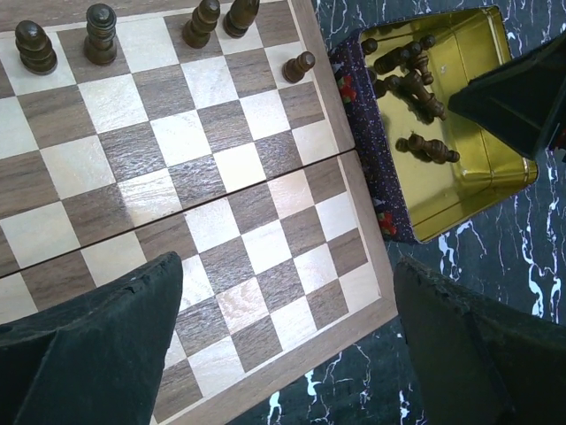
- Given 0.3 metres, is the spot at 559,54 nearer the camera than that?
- Yes
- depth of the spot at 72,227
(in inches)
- Around 8.5 inches.
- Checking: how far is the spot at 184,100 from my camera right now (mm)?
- The spot at 184,100 sits about 245 millimetres away.
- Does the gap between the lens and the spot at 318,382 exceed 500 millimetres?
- No
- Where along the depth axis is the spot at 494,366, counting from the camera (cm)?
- About 7.3 centimetres.
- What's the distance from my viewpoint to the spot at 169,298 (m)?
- 0.132 metres or so.
